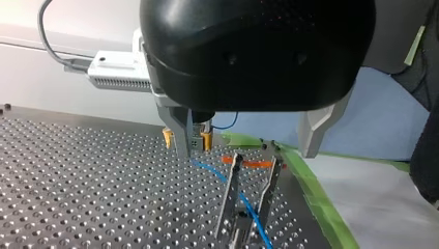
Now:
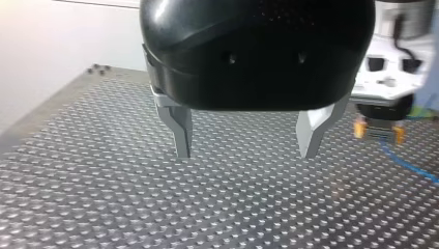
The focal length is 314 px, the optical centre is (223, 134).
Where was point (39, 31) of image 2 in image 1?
out of view
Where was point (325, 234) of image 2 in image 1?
out of view
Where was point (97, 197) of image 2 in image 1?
out of view
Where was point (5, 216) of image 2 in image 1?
out of view
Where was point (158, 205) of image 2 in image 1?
out of view
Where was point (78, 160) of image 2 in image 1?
out of view
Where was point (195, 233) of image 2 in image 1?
out of view
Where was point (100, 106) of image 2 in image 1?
out of view
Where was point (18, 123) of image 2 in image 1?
out of view
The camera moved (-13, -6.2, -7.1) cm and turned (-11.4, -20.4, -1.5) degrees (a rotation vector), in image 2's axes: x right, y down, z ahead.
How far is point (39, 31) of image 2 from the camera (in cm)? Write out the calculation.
In image 1: out of view, so can't triangulate
Estimated depth ≈ 118.1 cm
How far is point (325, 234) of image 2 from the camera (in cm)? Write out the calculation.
In image 1: out of view, so can't triangulate
Estimated depth ≈ 39.9 cm
